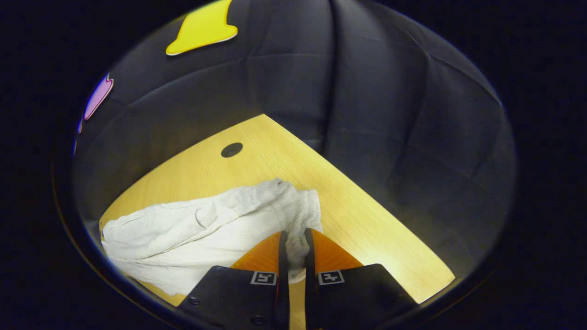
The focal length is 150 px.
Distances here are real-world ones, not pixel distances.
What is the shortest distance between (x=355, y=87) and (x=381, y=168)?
352mm

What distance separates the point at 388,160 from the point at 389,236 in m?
0.43

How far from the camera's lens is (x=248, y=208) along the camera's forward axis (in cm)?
18.0

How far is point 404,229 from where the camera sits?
13.6 centimetres

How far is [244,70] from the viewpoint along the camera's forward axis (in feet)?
0.94

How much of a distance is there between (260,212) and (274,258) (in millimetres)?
100

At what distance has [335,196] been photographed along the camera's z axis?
0.644 ft

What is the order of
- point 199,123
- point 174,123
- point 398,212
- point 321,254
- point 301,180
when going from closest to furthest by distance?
point 321,254 < point 301,180 < point 174,123 < point 199,123 < point 398,212

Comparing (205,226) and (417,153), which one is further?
(417,153)

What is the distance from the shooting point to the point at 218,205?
193mm

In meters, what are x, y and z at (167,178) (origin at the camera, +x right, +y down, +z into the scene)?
(-0.326, 0.036, 0.280)

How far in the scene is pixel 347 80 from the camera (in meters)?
0.35

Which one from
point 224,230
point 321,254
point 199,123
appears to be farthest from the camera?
point 199,123

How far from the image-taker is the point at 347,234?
0.497 ft

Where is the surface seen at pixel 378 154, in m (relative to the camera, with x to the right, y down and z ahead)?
(0.306, -0.046, 0.474)

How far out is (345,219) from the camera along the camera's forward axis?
0.17 m

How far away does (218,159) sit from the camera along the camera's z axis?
11.90 inches

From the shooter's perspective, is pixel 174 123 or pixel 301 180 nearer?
pixel 301 180

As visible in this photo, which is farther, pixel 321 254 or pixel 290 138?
pixel 290 138

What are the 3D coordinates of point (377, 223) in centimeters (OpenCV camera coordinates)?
(10.7, 8.3, 15.3)

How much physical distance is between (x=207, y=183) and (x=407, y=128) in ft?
1.85

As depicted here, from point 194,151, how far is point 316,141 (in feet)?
1.42

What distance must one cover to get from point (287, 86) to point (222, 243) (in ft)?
1.50
